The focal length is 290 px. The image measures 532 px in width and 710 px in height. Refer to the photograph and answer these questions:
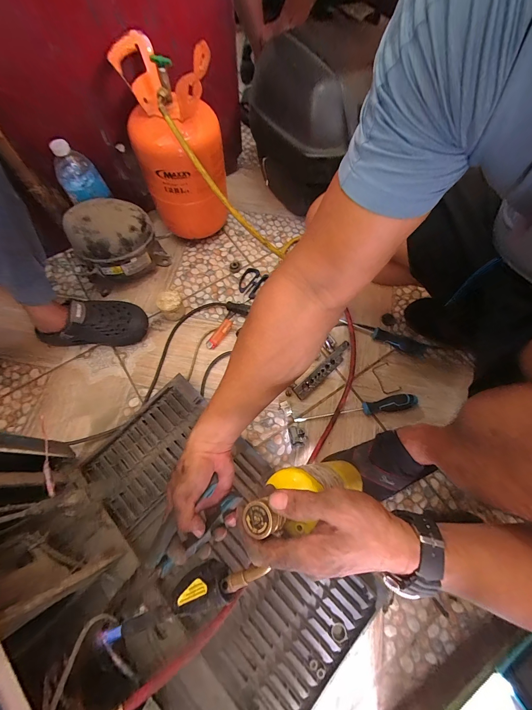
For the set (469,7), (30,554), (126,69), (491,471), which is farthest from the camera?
(126,69)

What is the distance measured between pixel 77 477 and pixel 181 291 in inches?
17.93

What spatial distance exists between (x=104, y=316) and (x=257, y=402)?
460 millimetres

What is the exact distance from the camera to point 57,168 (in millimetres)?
592

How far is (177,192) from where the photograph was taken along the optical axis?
620 millimetres

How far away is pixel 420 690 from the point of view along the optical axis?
44.1 cm

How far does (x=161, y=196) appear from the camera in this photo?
0.629m

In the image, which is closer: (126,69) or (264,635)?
(264,635)

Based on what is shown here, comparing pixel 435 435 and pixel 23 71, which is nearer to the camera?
pixel 435 435

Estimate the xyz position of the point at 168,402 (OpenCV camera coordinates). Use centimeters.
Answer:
(-20.1, 9.7, 58.7)

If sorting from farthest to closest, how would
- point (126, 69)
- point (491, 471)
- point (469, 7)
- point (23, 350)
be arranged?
point (23, 350)
point (126, 69)
point (491, 471)
point (469, 7)

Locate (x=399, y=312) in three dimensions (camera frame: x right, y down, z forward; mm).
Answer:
(330, -104, 708)

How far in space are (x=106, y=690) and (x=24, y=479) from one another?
0.283m

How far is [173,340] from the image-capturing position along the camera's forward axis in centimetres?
67.1

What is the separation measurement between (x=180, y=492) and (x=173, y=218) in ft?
2.020

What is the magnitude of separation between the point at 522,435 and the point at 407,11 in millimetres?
292

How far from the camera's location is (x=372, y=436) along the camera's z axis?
1.960 ft

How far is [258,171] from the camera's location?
878 mm

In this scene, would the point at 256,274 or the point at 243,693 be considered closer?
the point at 243,693

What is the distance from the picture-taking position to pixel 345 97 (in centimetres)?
54.5

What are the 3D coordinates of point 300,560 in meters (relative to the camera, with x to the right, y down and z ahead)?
(0.028, 0.169, 0.236)

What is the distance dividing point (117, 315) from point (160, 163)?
0.322m

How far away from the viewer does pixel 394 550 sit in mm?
240
